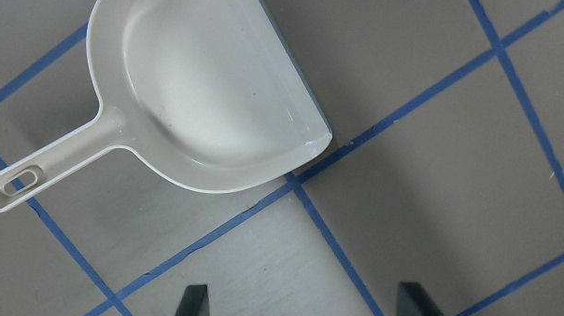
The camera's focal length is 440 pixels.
Operator question: is the dustpan located at 199,89 to the gripper's left in this view? Write 1 for yes and 0 for no.
1
In gripper-forward terms, how far away is the dustpan located at 199,89 from the tips, in centimeters?
28.4
